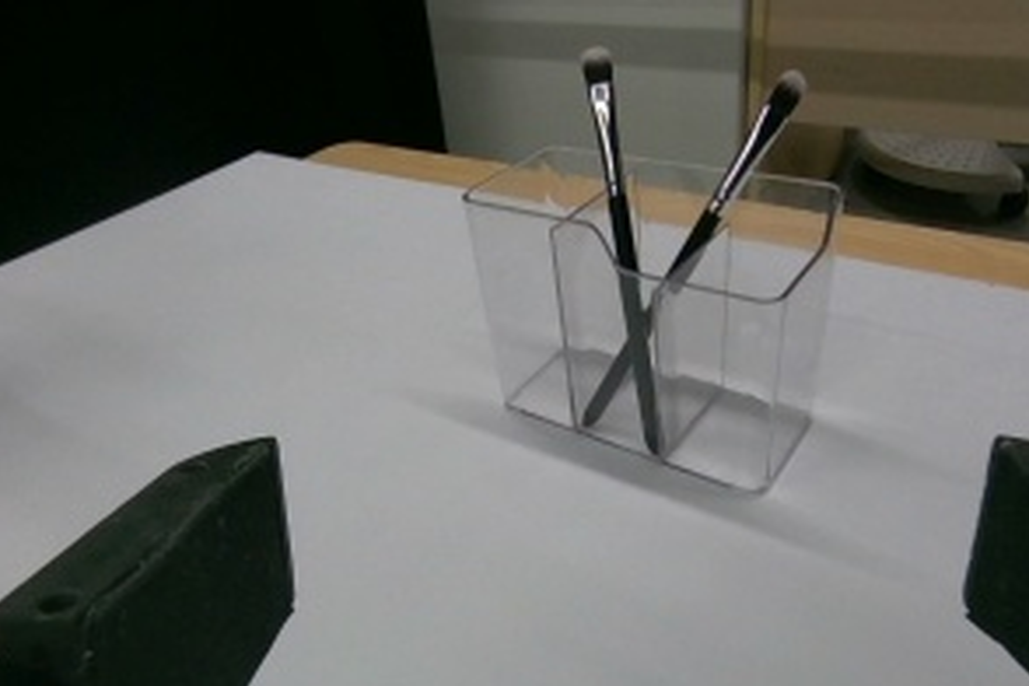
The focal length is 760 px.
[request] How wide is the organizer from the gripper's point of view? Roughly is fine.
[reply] The organizer is roughly 13 cm across.
